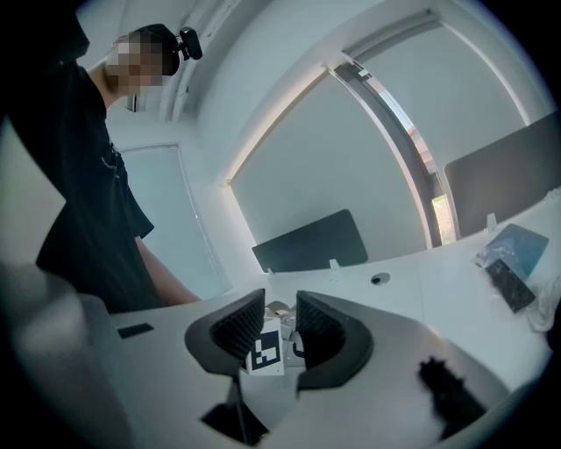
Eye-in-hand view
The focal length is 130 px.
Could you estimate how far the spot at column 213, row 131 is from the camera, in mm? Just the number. 1004
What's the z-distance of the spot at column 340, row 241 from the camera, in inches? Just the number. 20.7
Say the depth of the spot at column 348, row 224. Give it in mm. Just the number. 481
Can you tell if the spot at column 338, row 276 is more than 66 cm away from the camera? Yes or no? No.
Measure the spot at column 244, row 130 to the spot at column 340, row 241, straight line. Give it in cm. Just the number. 89.0
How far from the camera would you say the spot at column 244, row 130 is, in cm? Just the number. 76.4
